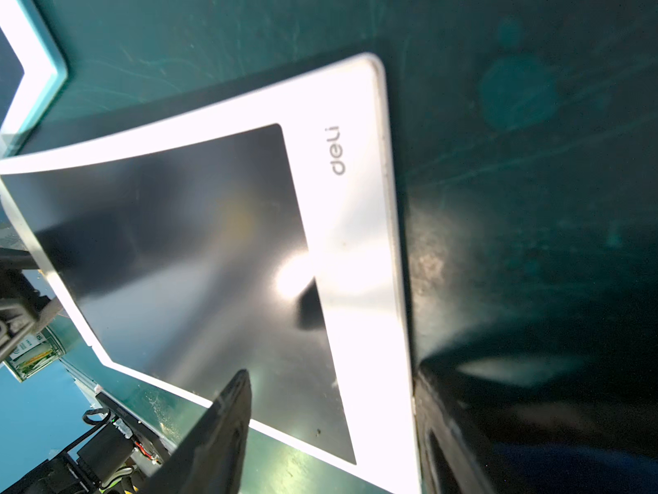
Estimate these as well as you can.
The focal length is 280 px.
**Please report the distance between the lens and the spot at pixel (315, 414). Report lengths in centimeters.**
approximately 14.2 cm

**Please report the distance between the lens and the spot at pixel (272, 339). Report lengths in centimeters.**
approximately 12.9 cm

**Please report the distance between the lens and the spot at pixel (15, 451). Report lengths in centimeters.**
approximately 61.2 cm

